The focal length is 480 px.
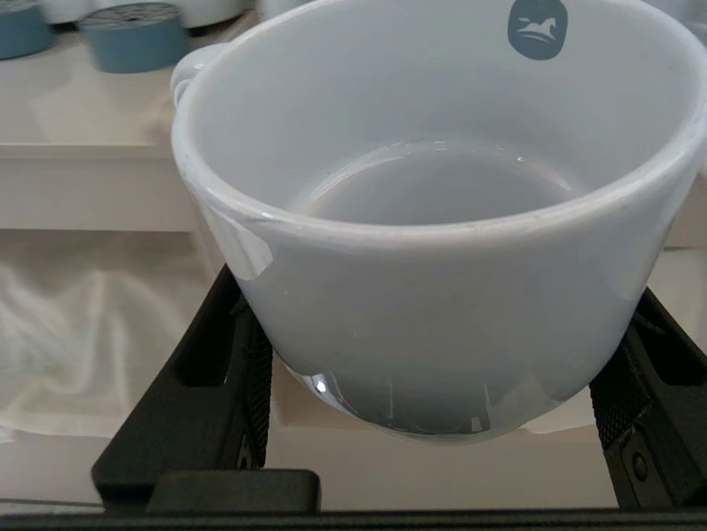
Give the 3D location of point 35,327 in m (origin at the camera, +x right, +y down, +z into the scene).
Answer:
(-0.506, 0.098, 0.793)

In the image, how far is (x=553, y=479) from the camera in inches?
31.14

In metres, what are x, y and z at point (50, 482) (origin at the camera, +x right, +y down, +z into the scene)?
(-0.623, 0.447, 1.020)

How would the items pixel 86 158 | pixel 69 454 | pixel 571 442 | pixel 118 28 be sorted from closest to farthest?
pixel 86 158 → pixel 118 28 → pixel 571 442 → pixel 69 454

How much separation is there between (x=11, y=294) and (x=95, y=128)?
45.5 centimetres

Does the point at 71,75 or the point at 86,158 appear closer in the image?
the point at 86,158

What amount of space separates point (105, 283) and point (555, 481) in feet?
2.618

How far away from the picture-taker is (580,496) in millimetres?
820

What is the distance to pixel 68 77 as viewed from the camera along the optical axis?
1.914ft

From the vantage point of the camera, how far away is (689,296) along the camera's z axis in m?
0.604

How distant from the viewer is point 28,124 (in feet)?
1.602

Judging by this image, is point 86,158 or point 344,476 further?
point 344,476

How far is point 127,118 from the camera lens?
484 mm

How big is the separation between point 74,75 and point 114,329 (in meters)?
0.368

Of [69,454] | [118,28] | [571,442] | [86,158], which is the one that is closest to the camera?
[86,158]

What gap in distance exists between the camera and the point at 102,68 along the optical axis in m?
0.594

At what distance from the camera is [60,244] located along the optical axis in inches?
31.81

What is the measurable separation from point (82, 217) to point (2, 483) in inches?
33.98

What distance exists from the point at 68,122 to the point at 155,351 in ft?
1.293

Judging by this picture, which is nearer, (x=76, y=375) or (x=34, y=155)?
(x=34, y=155)

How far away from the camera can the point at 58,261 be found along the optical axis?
0.787 meters

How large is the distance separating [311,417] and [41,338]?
45.9 centimetres

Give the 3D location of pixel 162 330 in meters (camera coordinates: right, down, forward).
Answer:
(-0.295, 0.100, 0.761)
